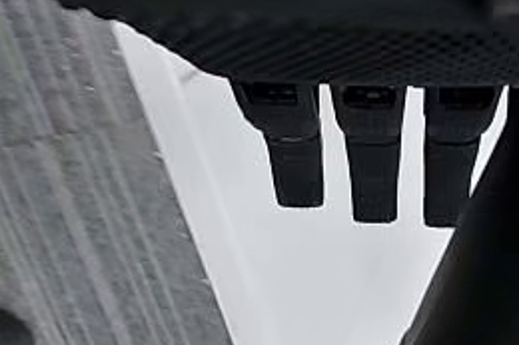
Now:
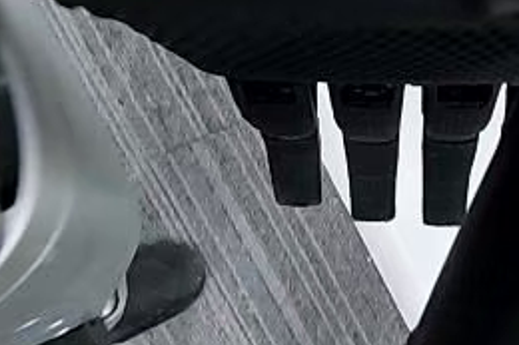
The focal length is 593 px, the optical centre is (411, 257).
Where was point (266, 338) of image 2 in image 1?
out of view
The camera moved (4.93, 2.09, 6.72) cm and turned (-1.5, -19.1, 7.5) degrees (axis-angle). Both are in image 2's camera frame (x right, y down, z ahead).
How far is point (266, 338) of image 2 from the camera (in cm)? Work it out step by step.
In image 1: out of view, so can't triangulate
Depth by eye: about 59.0 cm
